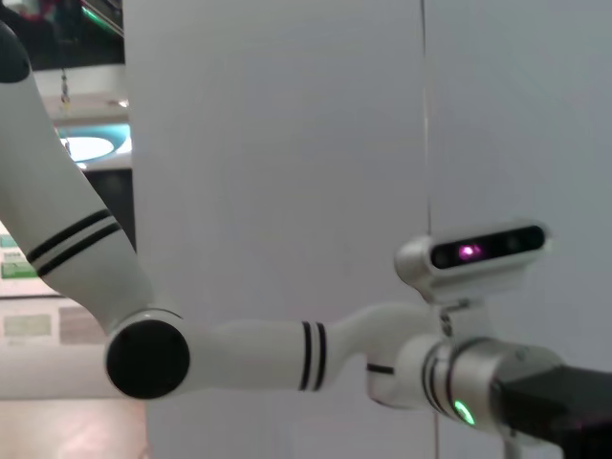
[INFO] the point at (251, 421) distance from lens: 73.0 centimeters.
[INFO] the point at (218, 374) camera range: 45.7 centimeters.
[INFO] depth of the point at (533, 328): 69.1 centimeters.
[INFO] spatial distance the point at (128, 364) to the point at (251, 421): 33.8 centimeters.
